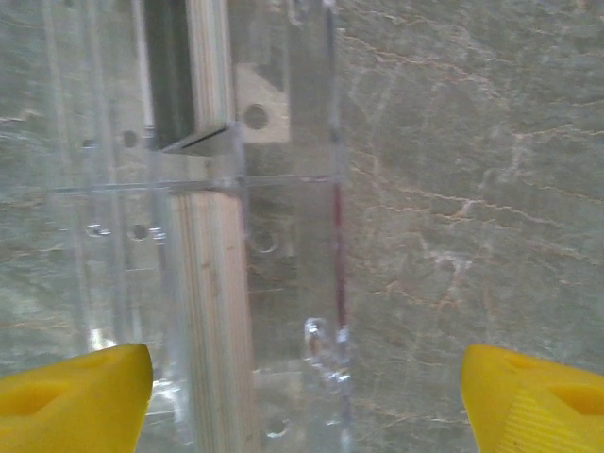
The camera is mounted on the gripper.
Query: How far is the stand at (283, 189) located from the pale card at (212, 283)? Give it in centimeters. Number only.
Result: 10.2
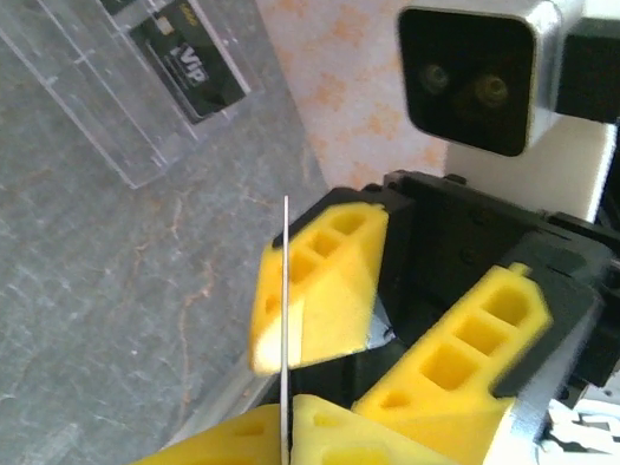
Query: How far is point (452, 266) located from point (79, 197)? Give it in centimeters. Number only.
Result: 27.8
